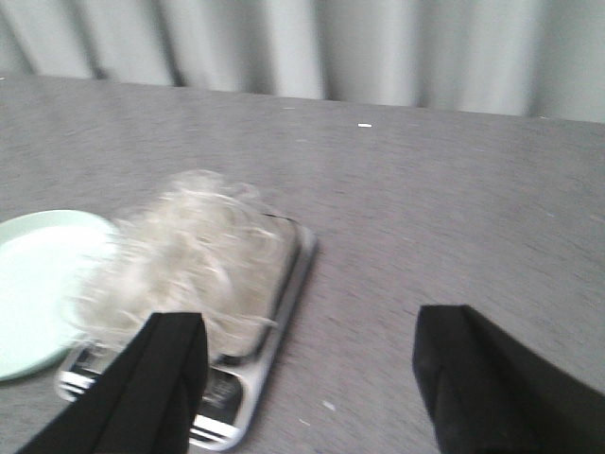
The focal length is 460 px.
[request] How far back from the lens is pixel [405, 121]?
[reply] Around 23.3 in
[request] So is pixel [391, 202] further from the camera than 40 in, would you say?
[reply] No
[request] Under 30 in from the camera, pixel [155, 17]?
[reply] Yes
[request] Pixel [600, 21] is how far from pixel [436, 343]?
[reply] Around 21.7 in
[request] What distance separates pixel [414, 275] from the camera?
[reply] Around 16.4 in
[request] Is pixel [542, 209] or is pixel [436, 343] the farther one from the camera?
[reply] Pixel [542, 209]
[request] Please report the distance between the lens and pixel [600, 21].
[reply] Around 19.6 in
